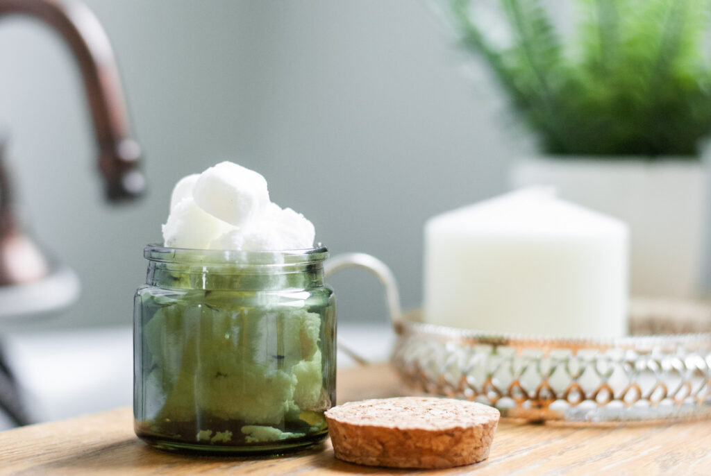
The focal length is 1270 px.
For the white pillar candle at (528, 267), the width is 9.5 cm.
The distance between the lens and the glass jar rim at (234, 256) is 46.4 cm.
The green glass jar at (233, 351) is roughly 7.9 cm across.
